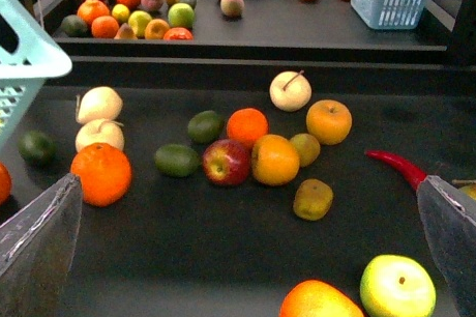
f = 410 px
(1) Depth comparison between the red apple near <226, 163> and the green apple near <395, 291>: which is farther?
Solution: red apple
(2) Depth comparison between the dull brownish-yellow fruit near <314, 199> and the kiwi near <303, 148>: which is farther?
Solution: kiwi
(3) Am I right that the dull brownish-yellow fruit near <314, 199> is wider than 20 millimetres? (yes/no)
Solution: Yes
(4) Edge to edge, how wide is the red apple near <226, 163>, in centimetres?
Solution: 8.0
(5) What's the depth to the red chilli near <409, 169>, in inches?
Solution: 28.4
